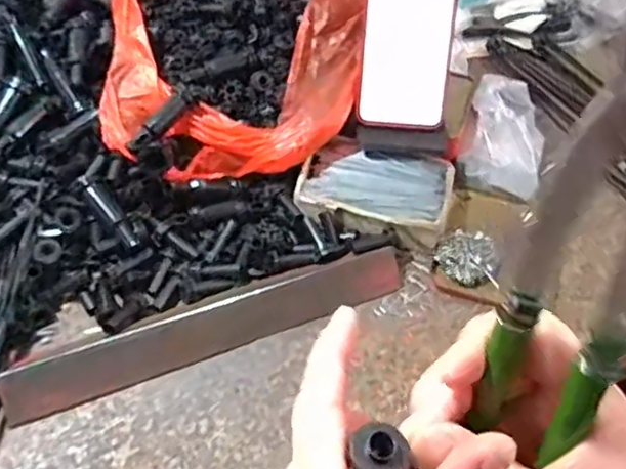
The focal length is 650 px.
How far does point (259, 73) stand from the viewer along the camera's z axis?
0.572 m

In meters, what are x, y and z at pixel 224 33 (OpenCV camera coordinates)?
(-0.077, -0.180, 0.575)

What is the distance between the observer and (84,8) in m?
0.620

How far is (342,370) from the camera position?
0.225 meters

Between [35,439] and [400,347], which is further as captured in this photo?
[400,347]

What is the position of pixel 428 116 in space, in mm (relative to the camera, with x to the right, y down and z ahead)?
(103, -105, 561)

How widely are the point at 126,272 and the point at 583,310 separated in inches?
14.34

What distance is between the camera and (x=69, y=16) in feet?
1.986

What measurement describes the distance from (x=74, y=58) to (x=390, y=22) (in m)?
0.270

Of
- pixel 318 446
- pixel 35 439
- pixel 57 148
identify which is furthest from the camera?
pixel 57 148

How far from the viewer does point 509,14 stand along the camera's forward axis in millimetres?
769

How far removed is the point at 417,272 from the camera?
0.535 m

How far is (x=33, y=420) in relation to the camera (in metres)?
0.455

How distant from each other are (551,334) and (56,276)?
396mm

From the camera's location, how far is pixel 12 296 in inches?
19.07

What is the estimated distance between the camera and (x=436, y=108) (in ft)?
1.830

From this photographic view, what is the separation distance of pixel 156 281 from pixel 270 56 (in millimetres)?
219

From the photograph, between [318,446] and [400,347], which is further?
[400,347]

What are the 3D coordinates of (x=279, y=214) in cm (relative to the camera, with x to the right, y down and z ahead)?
(-2.7, -1.7, 54.1)

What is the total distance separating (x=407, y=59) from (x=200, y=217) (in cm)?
22.1

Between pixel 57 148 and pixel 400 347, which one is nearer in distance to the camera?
pixel 400 347

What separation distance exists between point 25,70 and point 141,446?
335 mm

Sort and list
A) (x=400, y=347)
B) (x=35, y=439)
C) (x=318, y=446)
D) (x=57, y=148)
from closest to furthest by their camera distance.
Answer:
(x=318, y=446), (x=35, y=439), (x=400, y=347), (x=57, y=148)
